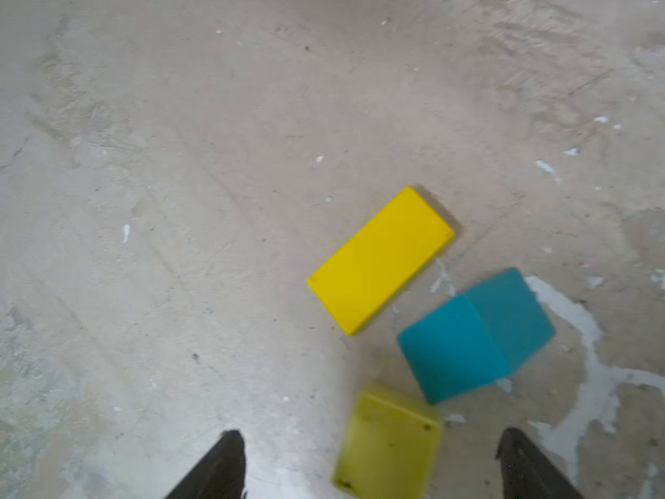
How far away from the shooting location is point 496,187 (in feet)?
0.50

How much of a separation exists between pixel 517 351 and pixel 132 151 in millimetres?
205

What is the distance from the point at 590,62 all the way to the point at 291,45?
148 millimetres

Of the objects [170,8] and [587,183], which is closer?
[587,183]

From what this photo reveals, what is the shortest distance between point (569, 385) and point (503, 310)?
0.138 ft

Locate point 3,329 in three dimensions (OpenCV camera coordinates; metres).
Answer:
(-0.161, 0.037, 0.196)

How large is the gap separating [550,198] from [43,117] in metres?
0.27

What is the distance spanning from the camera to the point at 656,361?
12.4 centimetres

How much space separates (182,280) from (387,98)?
12.9cm

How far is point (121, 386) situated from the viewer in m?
0.17

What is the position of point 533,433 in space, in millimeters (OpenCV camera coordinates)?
(78, 66, 130)

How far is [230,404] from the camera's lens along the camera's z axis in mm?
161

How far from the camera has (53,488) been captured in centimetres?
17.2

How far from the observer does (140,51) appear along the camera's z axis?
0.21 meters

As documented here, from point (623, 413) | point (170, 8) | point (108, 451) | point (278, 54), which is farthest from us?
point (170, 8)

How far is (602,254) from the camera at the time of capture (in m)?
0.14

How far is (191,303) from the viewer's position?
175mm

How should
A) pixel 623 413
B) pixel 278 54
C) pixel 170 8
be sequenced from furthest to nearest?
1. pixel 170 8
2. pixel 278 54
3. pixel 623 413

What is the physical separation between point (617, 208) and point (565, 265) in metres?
0.03

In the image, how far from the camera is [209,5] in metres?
0.21

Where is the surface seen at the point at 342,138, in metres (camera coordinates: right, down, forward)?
(0.006, -0.051, 0.174)

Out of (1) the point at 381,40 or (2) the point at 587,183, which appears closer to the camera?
(2) the point at 587,183

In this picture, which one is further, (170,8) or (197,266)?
(170,8)
